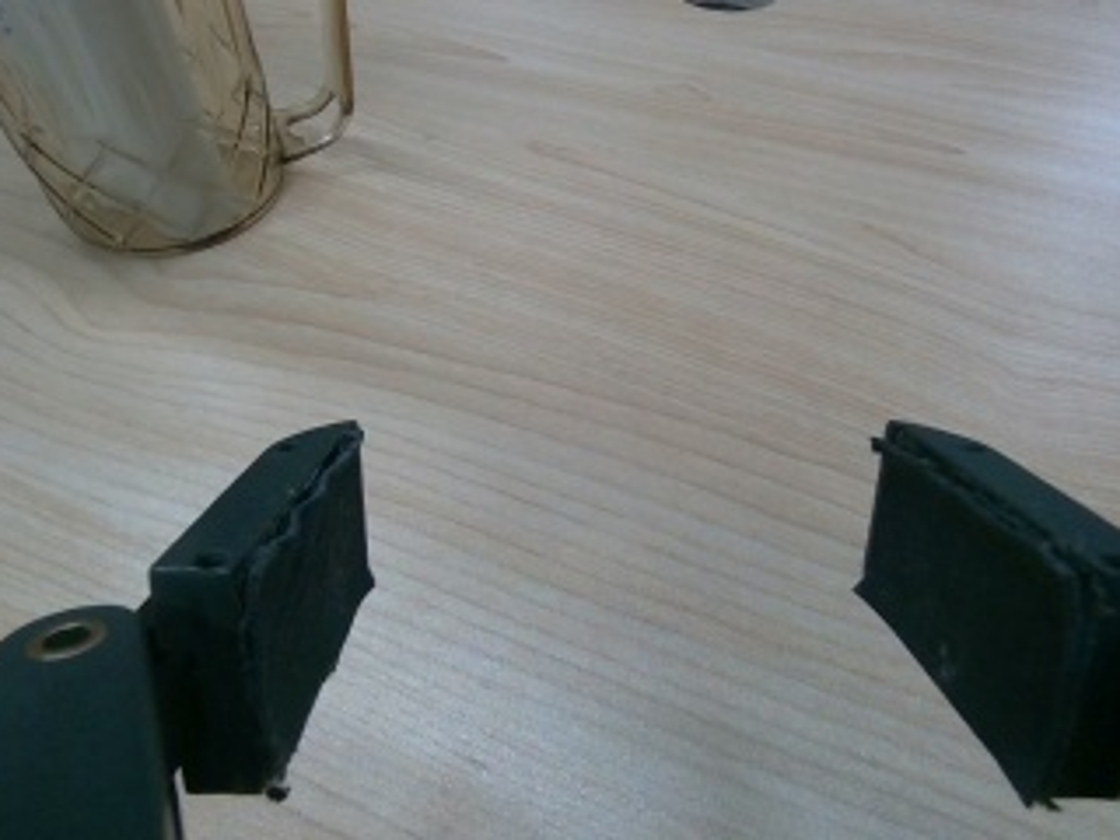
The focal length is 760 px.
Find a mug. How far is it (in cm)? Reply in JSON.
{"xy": [117, 78], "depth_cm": 18.3}
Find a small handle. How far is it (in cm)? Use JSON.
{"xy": [334, 92], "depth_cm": 27.8}
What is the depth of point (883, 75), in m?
0.30
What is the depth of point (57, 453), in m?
0.19
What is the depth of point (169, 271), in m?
0.23
